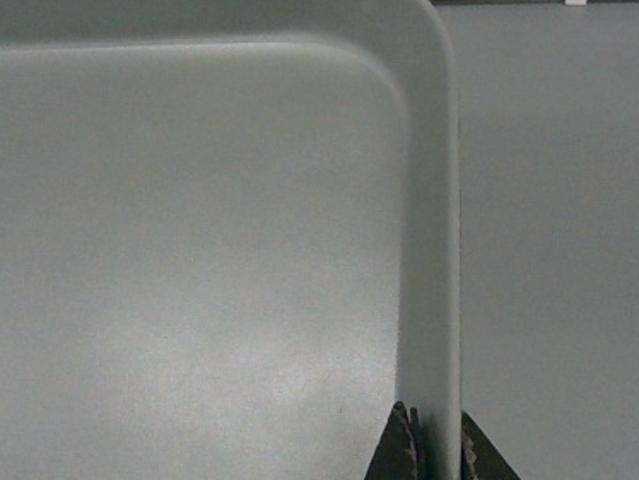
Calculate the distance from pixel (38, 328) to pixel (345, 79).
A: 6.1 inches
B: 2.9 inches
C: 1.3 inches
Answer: B: 2.9 inches
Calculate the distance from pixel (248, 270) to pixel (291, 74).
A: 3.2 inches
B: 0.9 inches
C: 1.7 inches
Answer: C: 1.7 inches
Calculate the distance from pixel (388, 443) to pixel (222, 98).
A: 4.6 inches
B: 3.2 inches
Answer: B: 3.2 inches
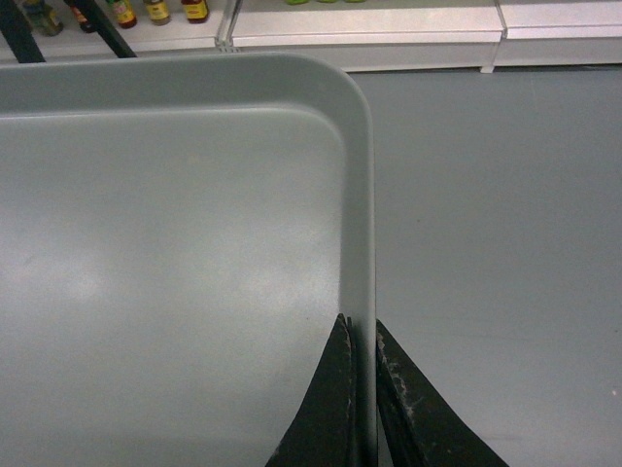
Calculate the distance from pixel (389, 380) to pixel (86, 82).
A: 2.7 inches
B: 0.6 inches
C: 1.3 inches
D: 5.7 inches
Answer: D: 5.7 inches
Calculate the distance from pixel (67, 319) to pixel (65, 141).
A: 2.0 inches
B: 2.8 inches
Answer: B: 2.8 inches
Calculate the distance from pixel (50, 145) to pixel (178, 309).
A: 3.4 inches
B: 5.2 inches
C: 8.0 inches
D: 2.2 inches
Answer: A: 3.4 inches
